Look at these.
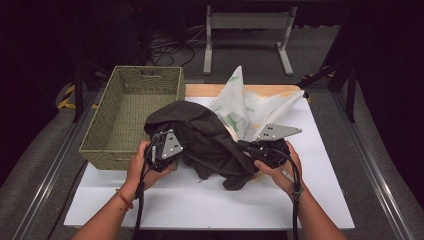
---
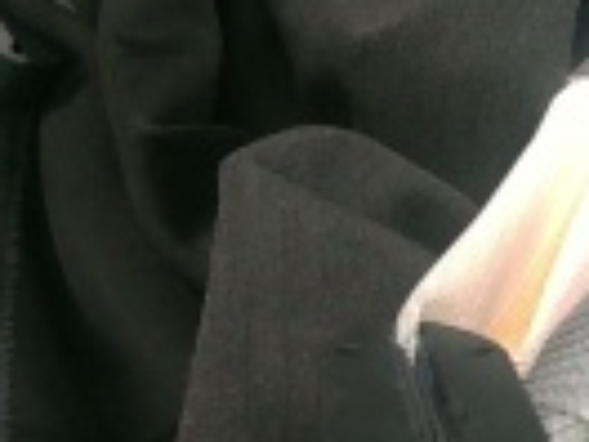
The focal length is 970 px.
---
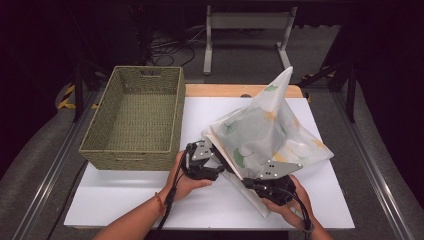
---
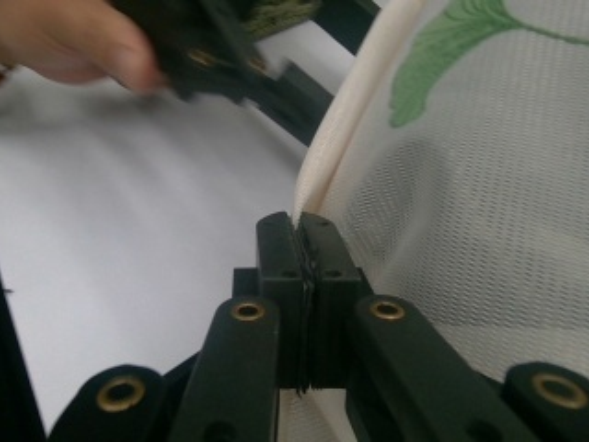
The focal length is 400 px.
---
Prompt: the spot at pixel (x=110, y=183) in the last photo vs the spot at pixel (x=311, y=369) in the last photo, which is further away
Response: spot at pixel (x=110, y=183) in the last photo

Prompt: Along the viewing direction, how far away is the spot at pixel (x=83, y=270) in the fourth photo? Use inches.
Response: 7.6

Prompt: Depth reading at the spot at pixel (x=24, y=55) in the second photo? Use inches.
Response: 9.6

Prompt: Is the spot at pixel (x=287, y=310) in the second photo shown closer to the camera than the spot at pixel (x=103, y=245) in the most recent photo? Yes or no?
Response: Yes

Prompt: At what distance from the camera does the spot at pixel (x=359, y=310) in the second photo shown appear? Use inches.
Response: 5.5

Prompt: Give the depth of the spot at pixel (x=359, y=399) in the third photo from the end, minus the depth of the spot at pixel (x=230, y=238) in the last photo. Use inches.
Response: -4.6

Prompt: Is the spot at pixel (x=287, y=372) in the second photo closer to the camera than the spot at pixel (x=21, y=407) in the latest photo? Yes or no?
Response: Yes

